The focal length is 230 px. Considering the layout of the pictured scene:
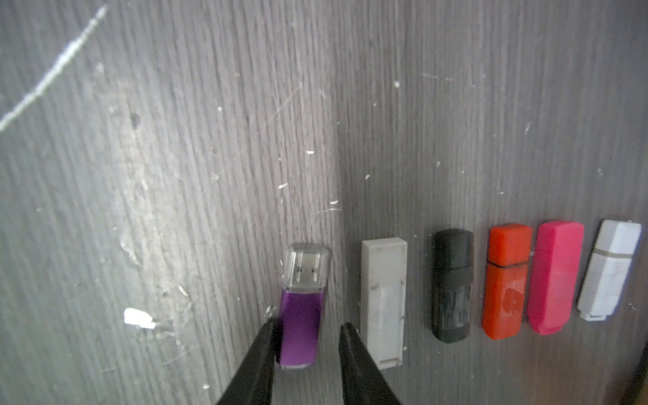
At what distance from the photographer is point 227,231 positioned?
85 mm

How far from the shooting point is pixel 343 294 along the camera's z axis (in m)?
0.099

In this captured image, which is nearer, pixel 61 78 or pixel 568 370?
pixel 61 78

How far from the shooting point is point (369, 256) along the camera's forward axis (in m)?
0.091

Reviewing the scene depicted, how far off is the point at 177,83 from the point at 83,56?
26 mm

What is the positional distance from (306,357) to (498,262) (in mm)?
97

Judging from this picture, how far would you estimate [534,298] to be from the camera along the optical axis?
0.120 meters

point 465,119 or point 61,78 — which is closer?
point 61,78

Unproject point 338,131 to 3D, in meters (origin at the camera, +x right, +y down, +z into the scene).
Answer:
(0.010, -0.026, 0.087)

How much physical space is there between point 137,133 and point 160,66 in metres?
0.021

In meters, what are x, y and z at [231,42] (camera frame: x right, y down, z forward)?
(-0.027, -0.050, 0.076)

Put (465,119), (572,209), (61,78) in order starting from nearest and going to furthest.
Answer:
1. (61,78)
2. (465,119)
3. (572,209)

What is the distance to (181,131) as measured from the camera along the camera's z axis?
77mm

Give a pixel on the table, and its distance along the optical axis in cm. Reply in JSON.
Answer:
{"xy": [176, 175], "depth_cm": 7.9}

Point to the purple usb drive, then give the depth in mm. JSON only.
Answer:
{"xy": [302, 312], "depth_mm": 90}

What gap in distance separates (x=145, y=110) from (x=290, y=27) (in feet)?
0.179

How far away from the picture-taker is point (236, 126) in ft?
0.262

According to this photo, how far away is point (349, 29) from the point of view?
0.082 meters

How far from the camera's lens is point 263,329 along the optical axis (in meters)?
0.089
